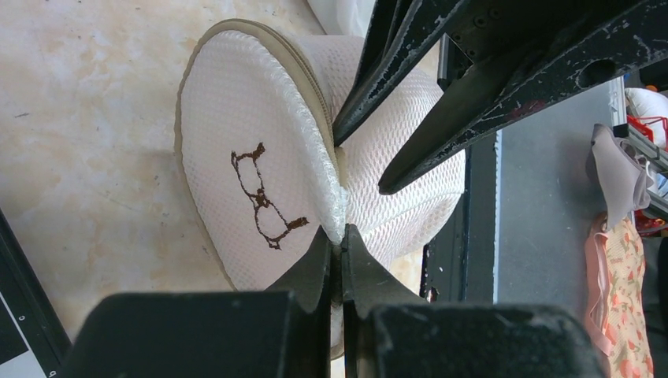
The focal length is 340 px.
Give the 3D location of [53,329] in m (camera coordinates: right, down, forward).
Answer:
(-0.164, 0.081, 0.193)

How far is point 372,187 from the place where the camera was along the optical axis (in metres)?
0.163

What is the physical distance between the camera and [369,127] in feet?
0.538

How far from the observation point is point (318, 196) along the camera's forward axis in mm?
120

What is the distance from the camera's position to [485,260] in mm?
431

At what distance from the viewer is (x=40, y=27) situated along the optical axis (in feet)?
0.742

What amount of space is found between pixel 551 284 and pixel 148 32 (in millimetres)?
593

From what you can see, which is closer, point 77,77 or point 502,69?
point 502,69

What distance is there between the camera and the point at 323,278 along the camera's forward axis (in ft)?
0.288

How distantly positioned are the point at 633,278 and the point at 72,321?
0.820m

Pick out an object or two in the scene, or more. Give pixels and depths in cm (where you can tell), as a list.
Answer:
- black glasses drawing [263, 198]
- laundry bag [245, 118]: 14.6 cm

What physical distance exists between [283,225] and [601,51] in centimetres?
12.4

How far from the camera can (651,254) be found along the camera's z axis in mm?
787

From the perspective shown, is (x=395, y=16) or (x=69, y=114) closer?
(x=395, y=16)

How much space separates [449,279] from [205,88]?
34.1cm

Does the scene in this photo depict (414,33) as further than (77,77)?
No

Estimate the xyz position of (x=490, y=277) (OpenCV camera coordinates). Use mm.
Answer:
(192, 113, 431)

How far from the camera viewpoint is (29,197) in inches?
8.30
